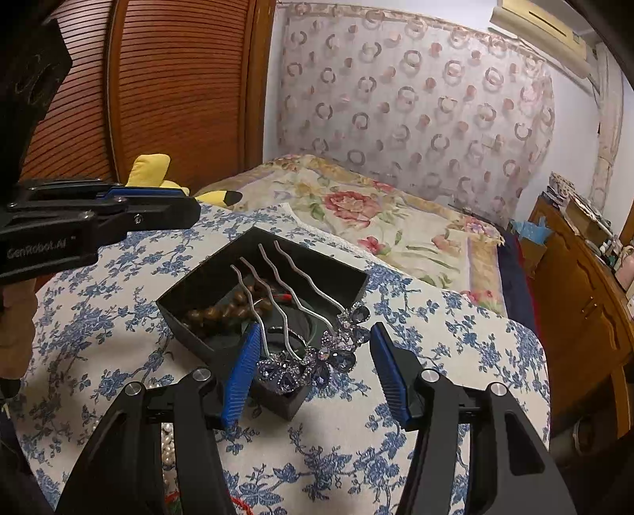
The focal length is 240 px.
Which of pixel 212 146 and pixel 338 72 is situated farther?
pixel 338 72

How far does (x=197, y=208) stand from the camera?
126 mm

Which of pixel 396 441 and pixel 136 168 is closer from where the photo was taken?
pixel 396 441

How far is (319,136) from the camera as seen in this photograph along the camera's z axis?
6.188 feet

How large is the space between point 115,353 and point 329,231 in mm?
764

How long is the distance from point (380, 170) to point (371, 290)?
185.1 centimetres

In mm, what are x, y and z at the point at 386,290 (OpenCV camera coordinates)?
(82, 26, 275)

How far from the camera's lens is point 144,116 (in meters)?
0.58

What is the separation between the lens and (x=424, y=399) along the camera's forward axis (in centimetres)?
6.8

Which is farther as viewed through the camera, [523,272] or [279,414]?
[523,272]

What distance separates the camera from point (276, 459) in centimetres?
13.4

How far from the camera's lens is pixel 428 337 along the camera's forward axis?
0.23m

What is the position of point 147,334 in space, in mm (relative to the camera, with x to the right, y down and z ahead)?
(-167, 66, 193)

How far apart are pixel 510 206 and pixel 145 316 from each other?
2.22 m

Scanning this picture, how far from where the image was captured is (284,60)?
5.026 ft

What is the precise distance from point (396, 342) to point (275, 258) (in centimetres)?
14.6

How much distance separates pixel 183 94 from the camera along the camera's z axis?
2.222 feet
